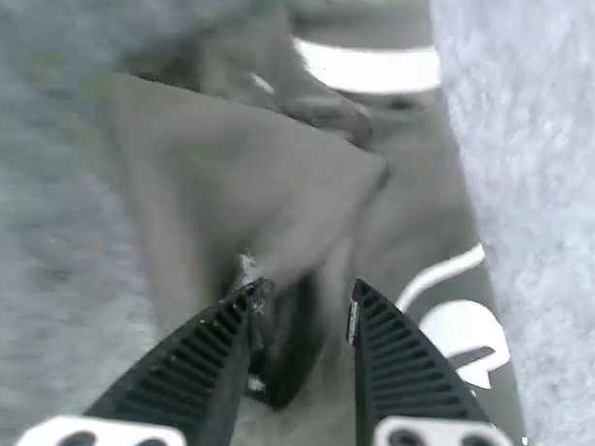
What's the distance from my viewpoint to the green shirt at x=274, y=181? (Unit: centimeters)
Its depth is about 16.0 centimeters.
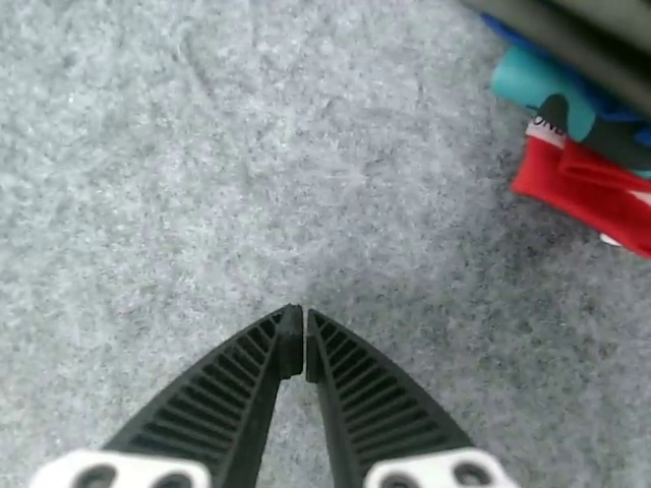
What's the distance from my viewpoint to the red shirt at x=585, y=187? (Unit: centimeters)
Its depth is about 12.4 centimeters.
